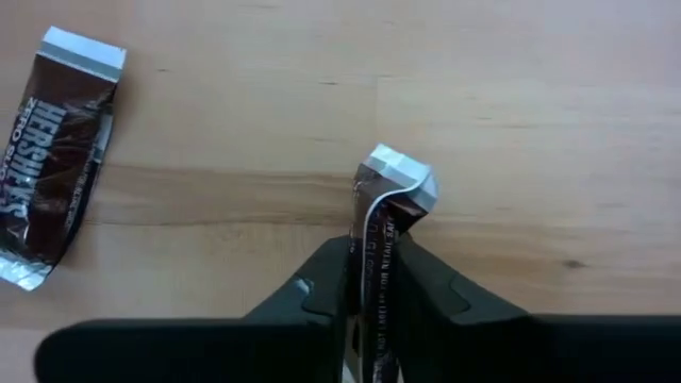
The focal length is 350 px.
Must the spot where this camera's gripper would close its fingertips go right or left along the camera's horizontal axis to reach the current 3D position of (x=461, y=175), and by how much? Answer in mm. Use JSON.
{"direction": "right", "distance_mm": 24}

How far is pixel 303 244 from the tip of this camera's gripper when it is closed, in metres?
0.023

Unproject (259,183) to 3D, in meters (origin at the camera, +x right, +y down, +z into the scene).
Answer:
(-0.023, -0.002, 0.099)

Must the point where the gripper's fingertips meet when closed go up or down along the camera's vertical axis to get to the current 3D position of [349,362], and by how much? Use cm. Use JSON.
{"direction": "down", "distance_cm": 2.8}

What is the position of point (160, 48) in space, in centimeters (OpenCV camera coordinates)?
(-5.1, -4.0, 9.8)

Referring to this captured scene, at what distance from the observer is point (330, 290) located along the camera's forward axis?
0.219ft

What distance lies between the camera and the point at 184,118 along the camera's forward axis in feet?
0.325

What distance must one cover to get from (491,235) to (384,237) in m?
0.035

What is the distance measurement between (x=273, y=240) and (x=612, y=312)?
101mm

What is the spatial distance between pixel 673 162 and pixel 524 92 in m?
0.047

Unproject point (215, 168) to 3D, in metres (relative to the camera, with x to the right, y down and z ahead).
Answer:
(-0.035, -0.006, 0.099)

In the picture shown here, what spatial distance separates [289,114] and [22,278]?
0.088 metres

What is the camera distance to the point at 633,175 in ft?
0.322

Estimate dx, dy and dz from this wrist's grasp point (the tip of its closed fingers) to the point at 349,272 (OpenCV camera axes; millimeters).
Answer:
(-8, 3, -20)

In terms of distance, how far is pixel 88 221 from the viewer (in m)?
0.100

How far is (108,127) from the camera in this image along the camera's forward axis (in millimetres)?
98

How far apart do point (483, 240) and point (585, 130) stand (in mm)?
43

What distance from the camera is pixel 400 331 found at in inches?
3.35

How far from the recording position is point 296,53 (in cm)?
9.8

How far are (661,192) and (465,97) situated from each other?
6.3 centimetres

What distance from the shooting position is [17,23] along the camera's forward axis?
3.87 inches

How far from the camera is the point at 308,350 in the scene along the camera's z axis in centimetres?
3.4
